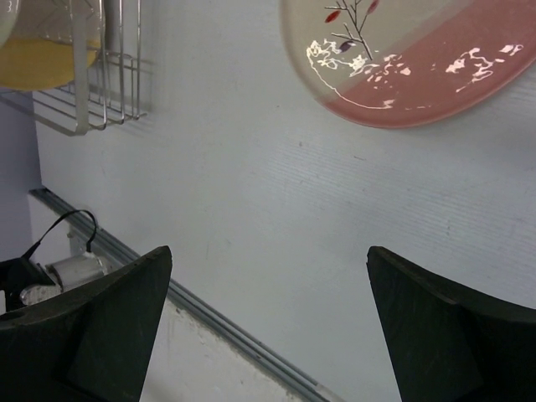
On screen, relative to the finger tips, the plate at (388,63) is higher.
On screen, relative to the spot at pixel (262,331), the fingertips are higher.
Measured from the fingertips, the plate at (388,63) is 19 centimetres away.
